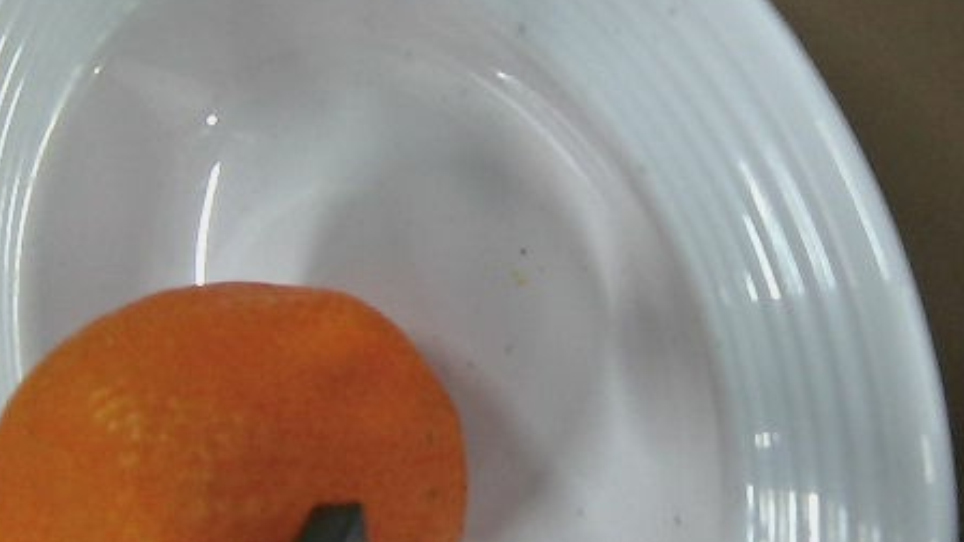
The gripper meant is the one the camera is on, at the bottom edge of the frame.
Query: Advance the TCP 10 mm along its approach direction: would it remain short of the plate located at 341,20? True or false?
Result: true
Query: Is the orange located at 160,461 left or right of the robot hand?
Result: My answer: left.
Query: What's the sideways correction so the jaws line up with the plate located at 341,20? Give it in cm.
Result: My estimate is 5.5 cm left.
